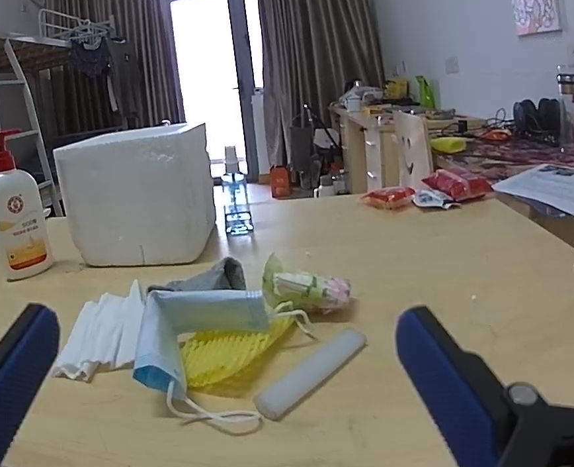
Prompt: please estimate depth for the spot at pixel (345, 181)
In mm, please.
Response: About 2937 millimeters from the camera.

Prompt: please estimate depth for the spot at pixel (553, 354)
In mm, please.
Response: About 263 millimeters from the camera.

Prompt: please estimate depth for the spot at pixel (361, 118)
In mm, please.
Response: About 2203 millimeters from the camera.

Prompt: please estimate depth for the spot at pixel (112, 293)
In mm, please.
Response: About 422 millimeters from the camera.

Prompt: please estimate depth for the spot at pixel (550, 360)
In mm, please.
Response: About 259 millimeters from the camera.

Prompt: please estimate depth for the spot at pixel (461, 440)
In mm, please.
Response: About 78 millimeters from the camera.

